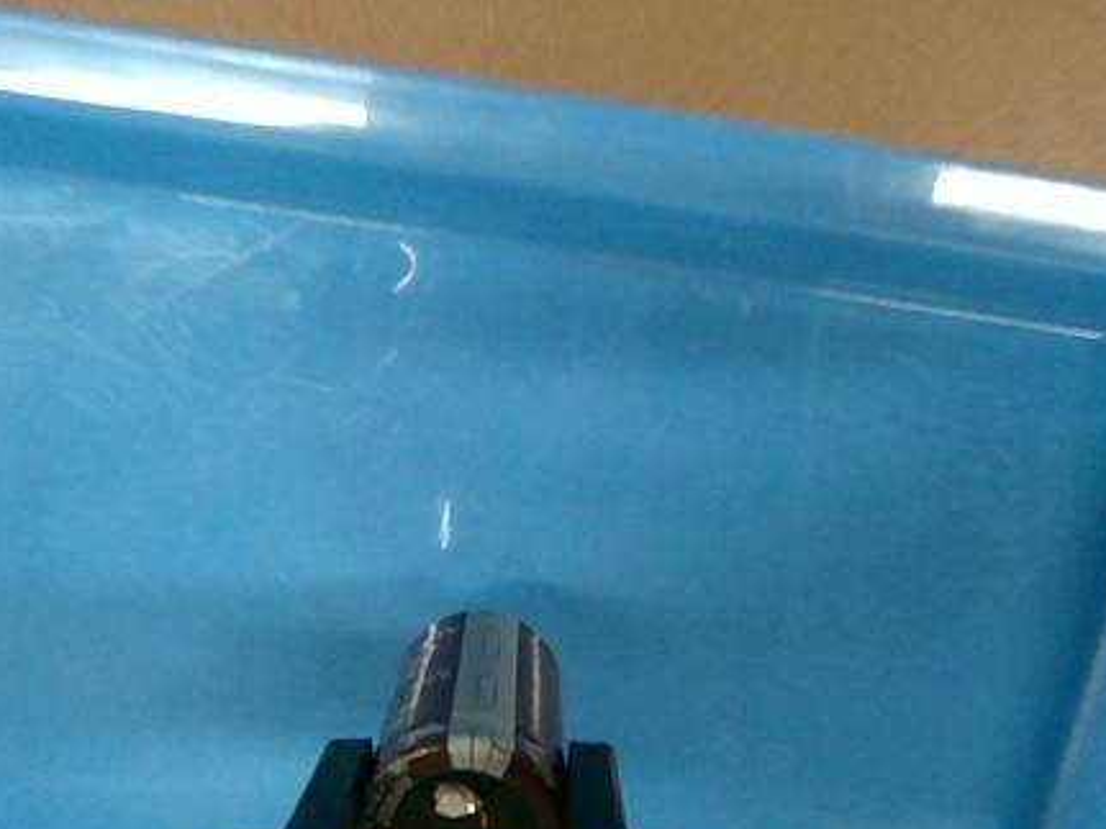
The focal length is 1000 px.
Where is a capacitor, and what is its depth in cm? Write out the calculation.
Location: (465, 794)
Opposite edges: (378, 766), (560, 766)
Apparent size = 560 - 378 = 182 px
Physical size ~ 2.7 cm
Distance from the camera = focal length * physical size / apparent size = 1000 * 2.7 / 182 = 14.8 cm
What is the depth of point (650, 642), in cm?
20.6
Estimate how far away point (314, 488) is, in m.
0.195
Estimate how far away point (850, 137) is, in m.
0.186
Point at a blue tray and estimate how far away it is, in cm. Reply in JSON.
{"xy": [147, 373], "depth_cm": 18.8}
